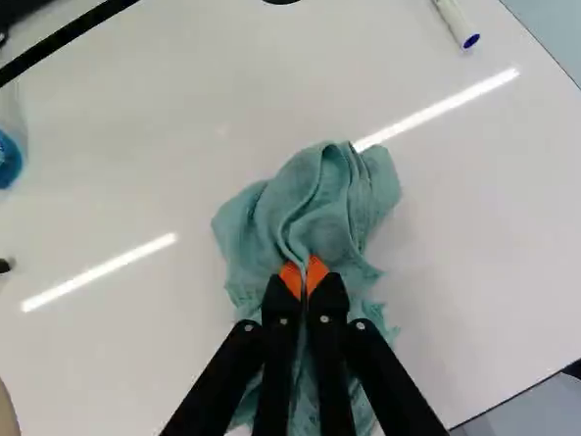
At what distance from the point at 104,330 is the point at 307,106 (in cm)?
31.2

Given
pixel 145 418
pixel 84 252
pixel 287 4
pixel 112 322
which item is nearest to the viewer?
pixel 145 418

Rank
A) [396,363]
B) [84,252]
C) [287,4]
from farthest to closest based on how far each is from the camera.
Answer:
1. [287,4]
2. [84,252]
3. [396,363]

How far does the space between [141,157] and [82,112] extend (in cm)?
11.5

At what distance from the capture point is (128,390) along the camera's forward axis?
0.722ft

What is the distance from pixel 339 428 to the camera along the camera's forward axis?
3.07 inches

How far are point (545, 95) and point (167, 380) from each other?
1.511 ft

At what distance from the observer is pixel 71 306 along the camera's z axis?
0.249 meters

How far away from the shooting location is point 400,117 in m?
0.238

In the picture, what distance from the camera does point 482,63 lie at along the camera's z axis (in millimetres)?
236

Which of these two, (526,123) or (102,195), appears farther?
(102,195)

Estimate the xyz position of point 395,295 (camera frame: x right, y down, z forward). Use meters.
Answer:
(0.093, 0.069, 0.202)

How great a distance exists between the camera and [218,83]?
283 mm

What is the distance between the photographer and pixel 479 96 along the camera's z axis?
0.753 ft

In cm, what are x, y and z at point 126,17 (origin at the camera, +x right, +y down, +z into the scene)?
(-22.5, -27.6, 33.3)

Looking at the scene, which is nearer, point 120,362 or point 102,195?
point 120,362

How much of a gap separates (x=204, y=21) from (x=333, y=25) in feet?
0.543

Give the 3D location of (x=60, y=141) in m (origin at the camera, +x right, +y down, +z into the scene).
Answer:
(-0.286, -0.095, 0.302)

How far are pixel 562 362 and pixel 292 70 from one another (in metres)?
0.376

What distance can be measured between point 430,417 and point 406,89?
0.274 metres

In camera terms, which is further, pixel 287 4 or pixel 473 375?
pixel 287 4

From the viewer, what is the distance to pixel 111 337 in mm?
234

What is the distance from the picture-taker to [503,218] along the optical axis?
201 millimetres
